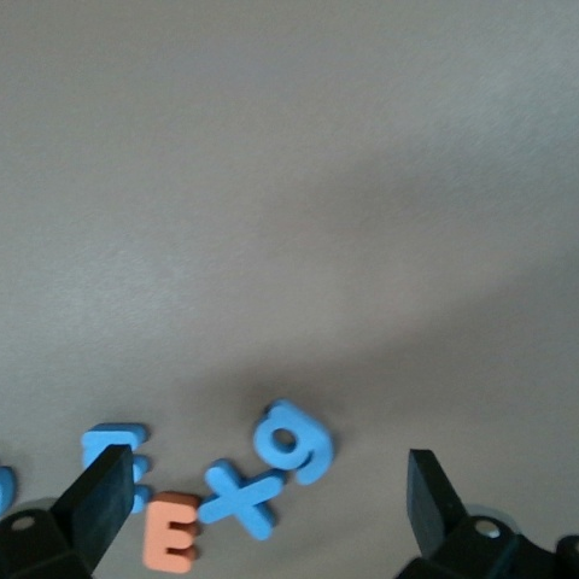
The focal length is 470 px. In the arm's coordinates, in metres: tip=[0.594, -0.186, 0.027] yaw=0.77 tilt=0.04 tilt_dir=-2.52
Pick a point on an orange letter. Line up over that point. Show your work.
Orange letter: pixel (171, 512)
Spot straight below the gripper: (278, 441)
Error right in the picture: about -0.045 m
Error up in the picture: about -0.031 m
Picture right, in the arm's axes = (cos(yaw), sin(yaw)) = (cos(0.77), sin(0.77)) = (0.718, 0.696)
Picture up, in the arm's axes = (-sin(yaw), cos(yaw)) = (-0.696, 0.718)
Move = error right * picture right + error up * picture up = -0.045 * (0.718, 0.696) + (-0.031) * (-0.696, 0.718) = (-0.011, -0.054) m
Goal = tip + move = (0.594, -0.186) + (-0.011, -0.054) = (0.583, -0.240) m
Length of the move = sqrt((-0.011)^2 + (-0.054)^2) = 0.055 m
Lined up already (within 0.02 m)? 0.055 >= 0.02, so no
